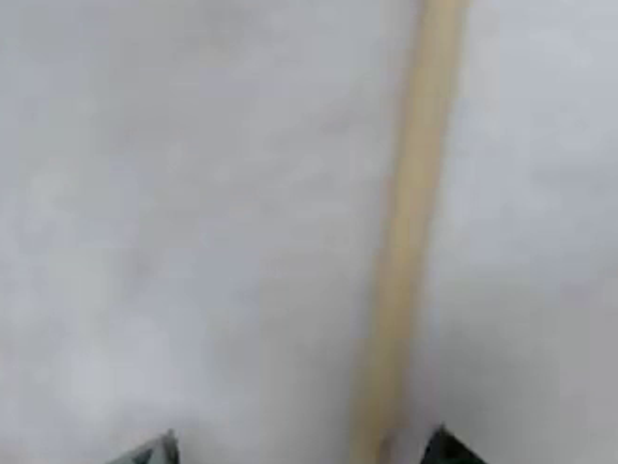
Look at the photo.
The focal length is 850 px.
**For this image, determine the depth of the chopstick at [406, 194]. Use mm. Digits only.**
115

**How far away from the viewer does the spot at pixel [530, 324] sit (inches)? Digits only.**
5.0

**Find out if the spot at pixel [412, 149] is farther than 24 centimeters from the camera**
No.

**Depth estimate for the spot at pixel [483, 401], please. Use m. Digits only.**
0.133

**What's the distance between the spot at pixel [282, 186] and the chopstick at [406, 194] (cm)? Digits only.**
1.6

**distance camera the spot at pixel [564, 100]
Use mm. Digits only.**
112

